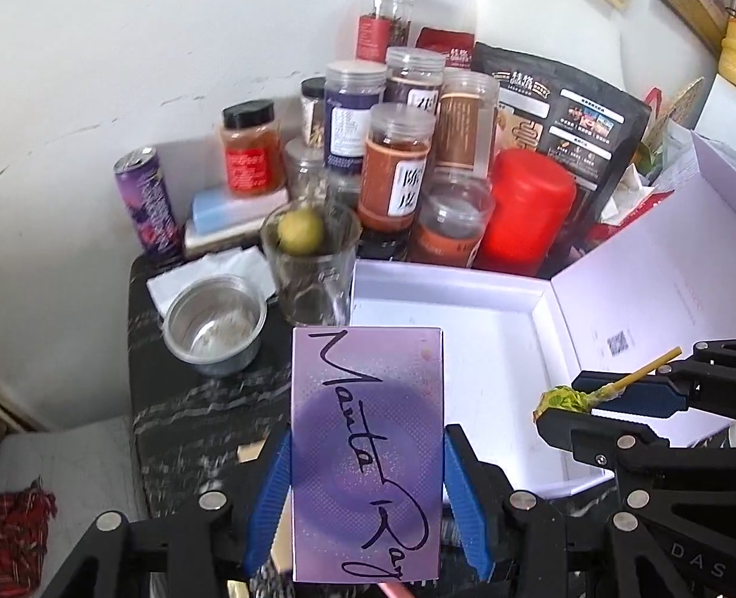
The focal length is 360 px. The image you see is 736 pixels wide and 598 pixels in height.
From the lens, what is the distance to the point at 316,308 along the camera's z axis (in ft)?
1.091

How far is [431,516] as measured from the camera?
9.9cm

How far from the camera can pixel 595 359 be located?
285mm

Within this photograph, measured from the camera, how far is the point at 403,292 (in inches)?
15.25

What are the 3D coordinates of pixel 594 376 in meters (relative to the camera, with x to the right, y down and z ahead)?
(0.105, 0.033, 0.141)

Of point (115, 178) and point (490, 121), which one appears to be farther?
point (115, 178)

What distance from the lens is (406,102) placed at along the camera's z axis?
316 millimetres

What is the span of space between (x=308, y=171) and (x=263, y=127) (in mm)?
78

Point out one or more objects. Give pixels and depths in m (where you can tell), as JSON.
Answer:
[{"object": "black marble-patterned table", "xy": [200, 409], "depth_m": 0.300}, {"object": "cracked white wall", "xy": [69, 85]}]

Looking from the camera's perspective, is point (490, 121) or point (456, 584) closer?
point (456, 584)

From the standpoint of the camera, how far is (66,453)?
46.6cm

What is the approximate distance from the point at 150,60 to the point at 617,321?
0.540 metres

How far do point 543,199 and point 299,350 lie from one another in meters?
0.329

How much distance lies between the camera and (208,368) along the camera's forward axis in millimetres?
299

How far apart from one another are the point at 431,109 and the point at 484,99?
55 mm

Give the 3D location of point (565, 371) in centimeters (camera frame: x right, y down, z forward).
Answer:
(19.8, 6.8, 31.9)

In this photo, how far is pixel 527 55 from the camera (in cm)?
34.8

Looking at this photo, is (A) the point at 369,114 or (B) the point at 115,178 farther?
(B) the point at 115,178
